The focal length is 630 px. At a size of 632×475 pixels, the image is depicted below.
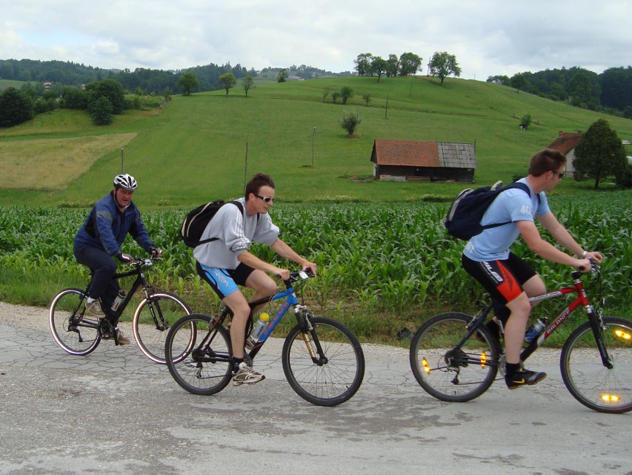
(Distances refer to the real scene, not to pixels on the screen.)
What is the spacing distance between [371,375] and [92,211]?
10.9 ft

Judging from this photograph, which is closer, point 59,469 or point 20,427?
point 59,469

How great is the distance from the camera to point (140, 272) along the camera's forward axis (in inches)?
260

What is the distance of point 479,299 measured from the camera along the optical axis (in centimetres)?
842

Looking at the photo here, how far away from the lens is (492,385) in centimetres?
570

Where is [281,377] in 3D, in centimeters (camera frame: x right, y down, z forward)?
(-33, 133, 595)

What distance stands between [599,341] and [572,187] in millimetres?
64109

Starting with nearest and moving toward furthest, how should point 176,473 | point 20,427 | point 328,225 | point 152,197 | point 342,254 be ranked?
1. point 176,473
2. point 20,427
3. point 342,254
4. point 328,225
5. point 152,197

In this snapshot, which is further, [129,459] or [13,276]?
[13,276]

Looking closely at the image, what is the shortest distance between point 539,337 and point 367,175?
2465 inches

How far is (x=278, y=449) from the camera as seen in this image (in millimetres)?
4231

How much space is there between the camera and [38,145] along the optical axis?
238 ft

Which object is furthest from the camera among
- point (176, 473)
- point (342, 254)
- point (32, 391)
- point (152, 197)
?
point (152, 197)

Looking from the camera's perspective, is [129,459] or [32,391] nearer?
[129,459]

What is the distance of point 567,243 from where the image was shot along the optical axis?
16.5ft

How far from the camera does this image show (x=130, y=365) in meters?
6.42

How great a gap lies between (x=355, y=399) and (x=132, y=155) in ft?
228

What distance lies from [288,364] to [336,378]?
422mm

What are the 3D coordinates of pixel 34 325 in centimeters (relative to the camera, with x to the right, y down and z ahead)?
(-369, 115, 816)

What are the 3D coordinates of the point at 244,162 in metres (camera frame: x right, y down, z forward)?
(-7.97, -8.43, 70.02)

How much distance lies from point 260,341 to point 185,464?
5.04ft

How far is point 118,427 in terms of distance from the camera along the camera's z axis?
464 cm

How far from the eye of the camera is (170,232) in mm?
13217
